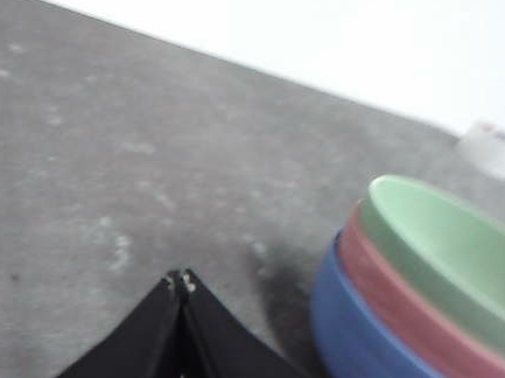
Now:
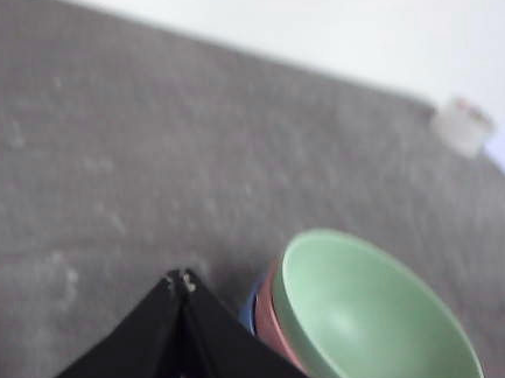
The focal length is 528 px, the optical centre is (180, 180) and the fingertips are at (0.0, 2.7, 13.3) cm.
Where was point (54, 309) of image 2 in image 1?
[106, 271]
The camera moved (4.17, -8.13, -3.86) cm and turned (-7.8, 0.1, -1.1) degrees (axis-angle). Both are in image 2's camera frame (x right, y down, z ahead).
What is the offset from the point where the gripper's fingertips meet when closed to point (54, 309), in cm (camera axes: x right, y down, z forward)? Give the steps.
In image 1: (106, 271)
Lens distortion: small
Corrected for the turn = (106, 271) rotated by (7.8, -0.1, 1.1) degrees = (105, 197)
Disparity in y = 197 - 309 = -112 px
Pixels from centre = 197 - 180 = 17 px
Depth = (focal length · move down - pixels from centre · move ahead) / disparity = (528 · (-8.13) - 17 · (-3.86)) / (-112) = (-4292.64 - (-65.62)) / (-112) = -4227.02 / (-112) = 37.7 cm
Right of the camera = (x - centre x) · depth / focal length = (54 - 180) · 37.7 / 528 = -9.0 cm
Down from the camera = (y - centre y) · depth / focal length = (309 - 180) · 37.7 / 528 = 9.2 cm
From the fingertips = (right, down, depth) - fingertips = (-9.0, 9.2, 37.7) - (0.0, 2.7, 13.3) = (-9.0, 6.5, 24.4) cm
If I closed now, would that point be between the fingertips? no
